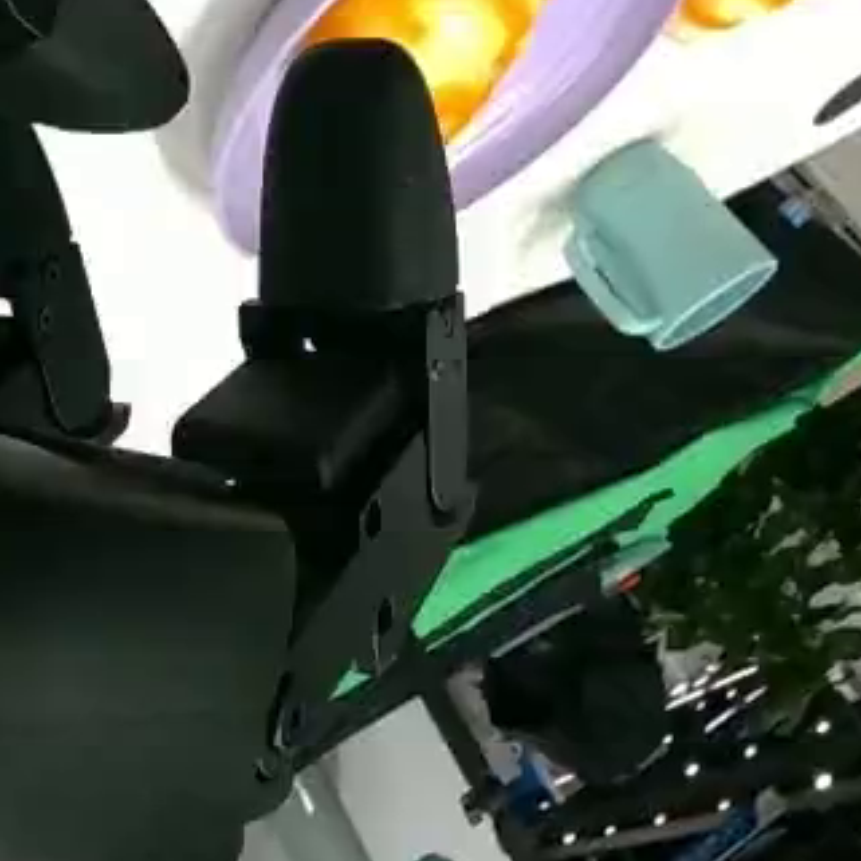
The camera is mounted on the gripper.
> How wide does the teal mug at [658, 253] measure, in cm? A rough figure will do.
My estimate is 11cm.
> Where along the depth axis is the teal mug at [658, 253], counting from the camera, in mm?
About 539mm.
